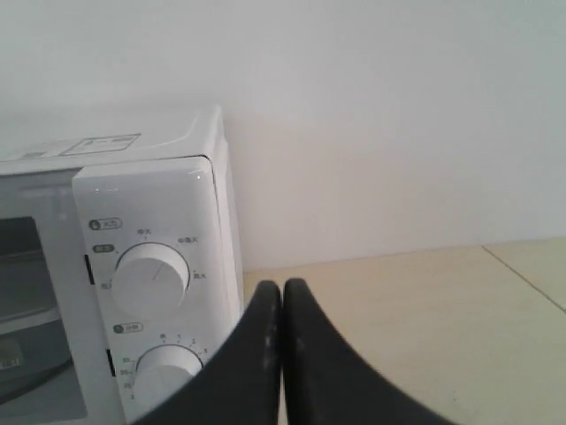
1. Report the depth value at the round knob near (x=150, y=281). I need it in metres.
0.262
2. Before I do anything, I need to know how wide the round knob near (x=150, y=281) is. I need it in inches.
1.7
